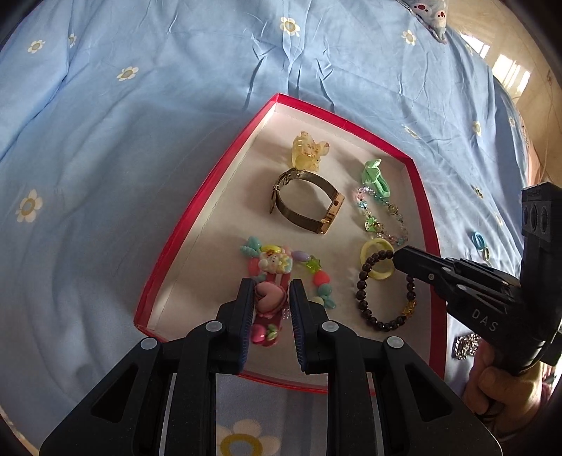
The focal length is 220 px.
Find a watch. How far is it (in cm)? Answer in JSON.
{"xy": [319, 227], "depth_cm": 16.0}
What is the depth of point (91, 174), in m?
0.17
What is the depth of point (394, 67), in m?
0.33
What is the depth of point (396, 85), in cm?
35.1
